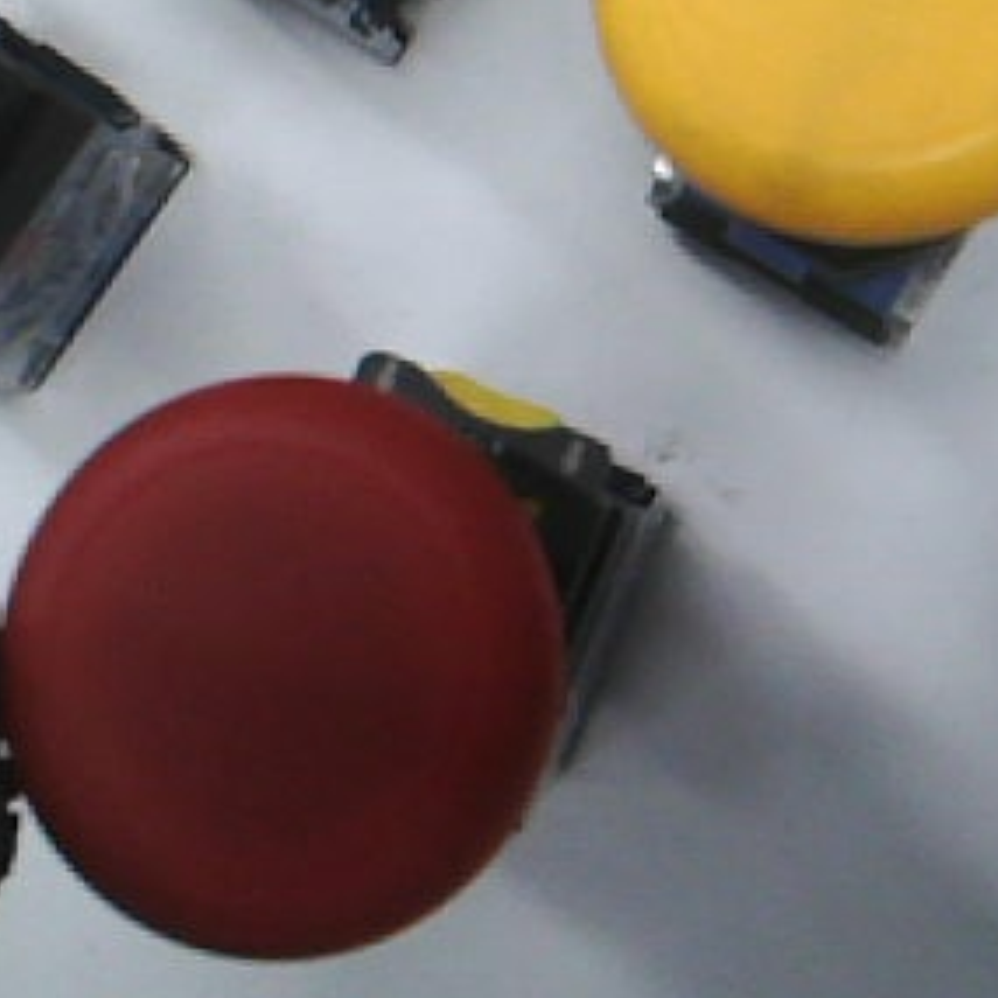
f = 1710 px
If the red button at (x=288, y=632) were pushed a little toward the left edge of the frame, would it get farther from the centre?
yes

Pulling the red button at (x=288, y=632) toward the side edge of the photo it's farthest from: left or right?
right

